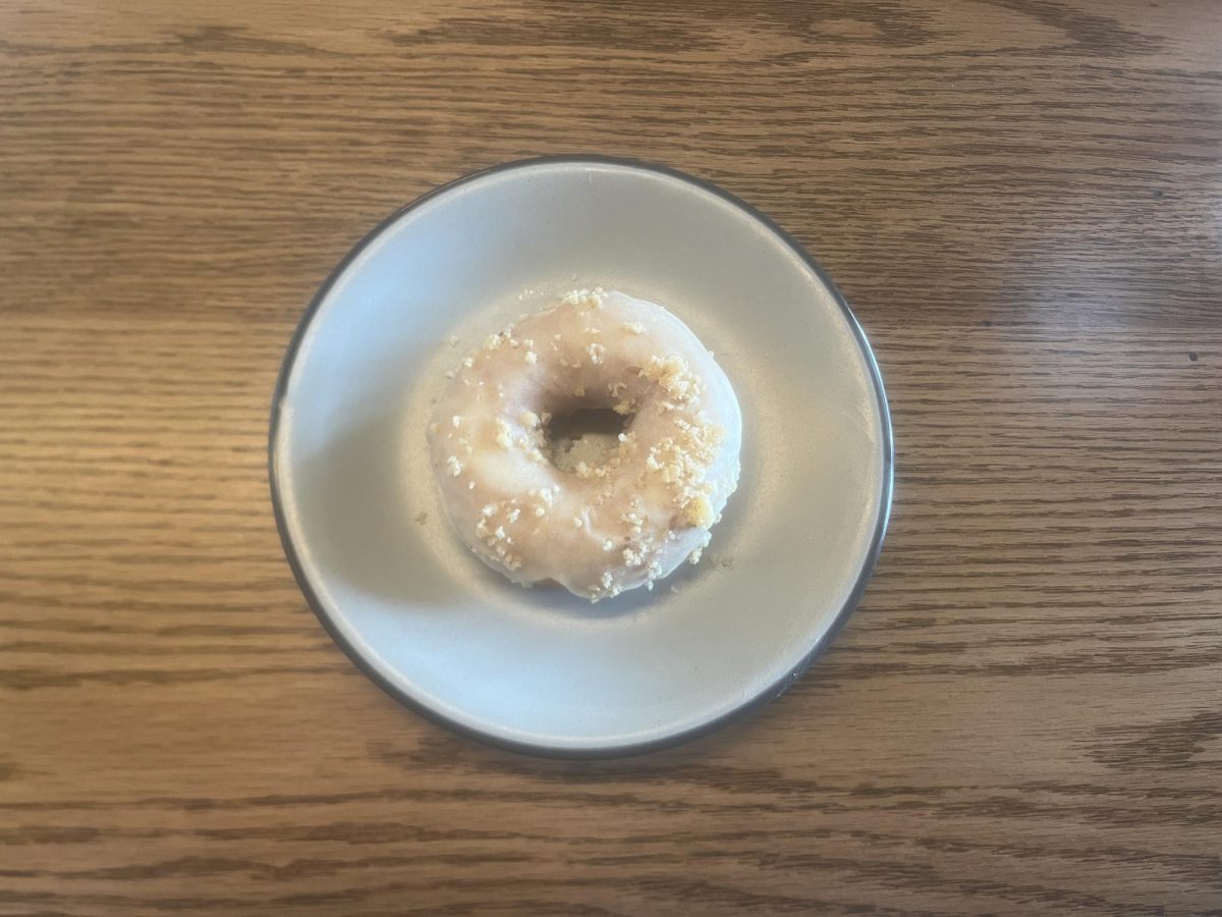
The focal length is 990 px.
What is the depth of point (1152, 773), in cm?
28.8
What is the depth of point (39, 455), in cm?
28.6
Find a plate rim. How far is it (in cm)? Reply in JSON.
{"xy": [532, 745], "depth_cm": 25.1}
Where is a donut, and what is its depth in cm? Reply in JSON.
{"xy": [579, 482], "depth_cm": 27.7}
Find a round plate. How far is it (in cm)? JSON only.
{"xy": [544, 631], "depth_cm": 28.3}
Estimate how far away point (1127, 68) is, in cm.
34.3
